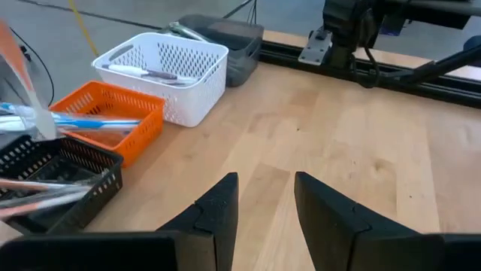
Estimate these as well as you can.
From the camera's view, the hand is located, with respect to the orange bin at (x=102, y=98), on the right.
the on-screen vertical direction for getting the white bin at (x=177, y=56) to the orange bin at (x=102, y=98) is down
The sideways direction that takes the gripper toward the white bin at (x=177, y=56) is left.
